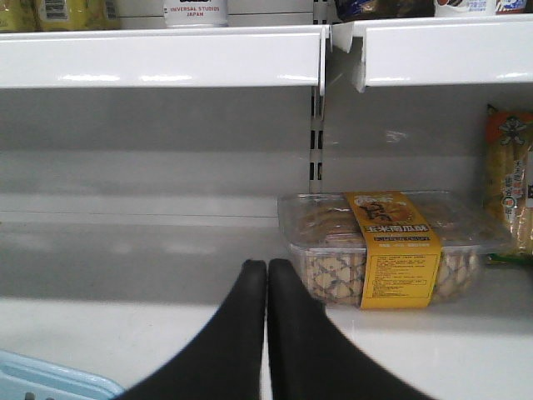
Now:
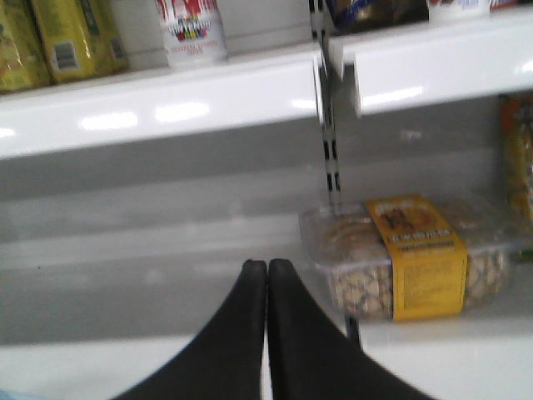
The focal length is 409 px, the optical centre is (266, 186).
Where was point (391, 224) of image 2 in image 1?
[370, 215]
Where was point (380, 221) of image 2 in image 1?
[358, 211]
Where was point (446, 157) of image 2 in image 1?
[428, 157]
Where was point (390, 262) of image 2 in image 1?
[364, 250]
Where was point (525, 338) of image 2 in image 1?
[485, 338]
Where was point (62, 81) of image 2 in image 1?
[49, 30]
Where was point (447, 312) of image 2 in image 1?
[414, 306]
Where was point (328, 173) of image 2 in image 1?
[311, 162]
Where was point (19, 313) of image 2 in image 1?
out of view
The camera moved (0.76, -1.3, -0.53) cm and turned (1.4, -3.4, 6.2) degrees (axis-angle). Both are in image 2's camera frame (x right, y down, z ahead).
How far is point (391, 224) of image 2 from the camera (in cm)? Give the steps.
Same point in image 1: (370, 215)
Lens distortion: small
With the camera's turn undone = (370, 215) rotated by (-1.4, 3.4, -6.2) degrees = (400, 213)
Parallax in y = 213 - 224 = -11 px
Pixels from centre = 213 - 186 = 27 px
Depth = (focal length * move down - pixels from centre * move ahead) / parallax = (409 * (-1.3) - 27 * (-0.53)) / (-11) = (-531.7 - (-14.31)) / (-11) = -517.39 / (-11) = 47.0 cm
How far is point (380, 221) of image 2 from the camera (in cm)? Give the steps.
Same point in image 1: (358, 211)
Lens distortion: small
With the camera's turn undone = (358, 211) rotated by (-1.4, 3.4, -6.2) degrees = (387, 210)
Parallax in y = 210 - 221 = -11 px
Pixels from centre = 210 - 186 = 24 px
Depth = (focal length * move down - pixels from centre * move ahead) / parallax = (409 * (-1.3) - 24 * (-0.53)) / (-11) = (-531.7 - (-12.72)) / (-11) = -518.98 / (-11) = 47.2 cm
